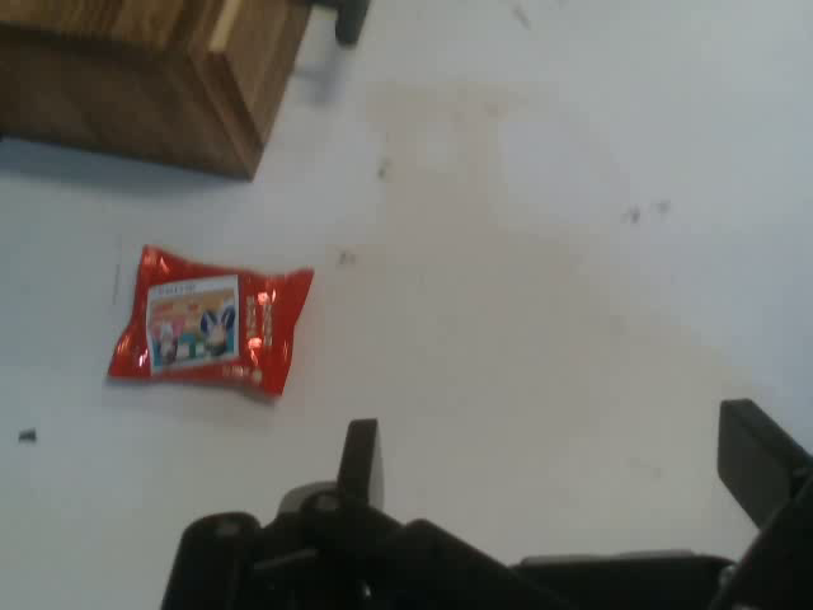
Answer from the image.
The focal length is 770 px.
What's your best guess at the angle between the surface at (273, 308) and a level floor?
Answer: 15 deg
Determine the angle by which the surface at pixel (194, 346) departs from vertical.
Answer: 80 deg
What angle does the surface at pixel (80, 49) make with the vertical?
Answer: 4 deg
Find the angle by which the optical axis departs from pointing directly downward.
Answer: 22 deg
